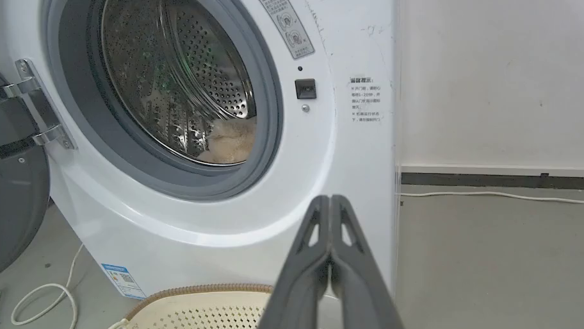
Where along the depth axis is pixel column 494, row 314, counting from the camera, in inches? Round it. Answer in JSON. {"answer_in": 22}
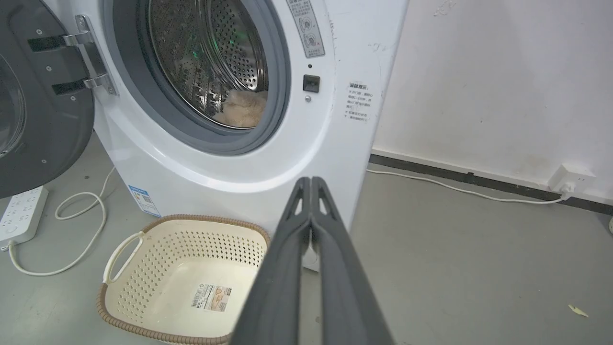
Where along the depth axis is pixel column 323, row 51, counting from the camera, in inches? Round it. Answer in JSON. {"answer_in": 11}
